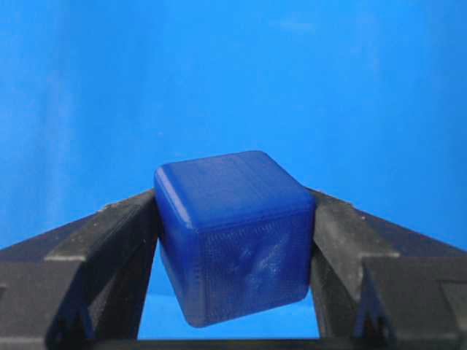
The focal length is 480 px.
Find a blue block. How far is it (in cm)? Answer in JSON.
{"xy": [237, 216], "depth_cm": 12.4}
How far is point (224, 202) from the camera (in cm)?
12.9
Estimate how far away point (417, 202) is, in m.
0.349
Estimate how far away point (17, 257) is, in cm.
9.1
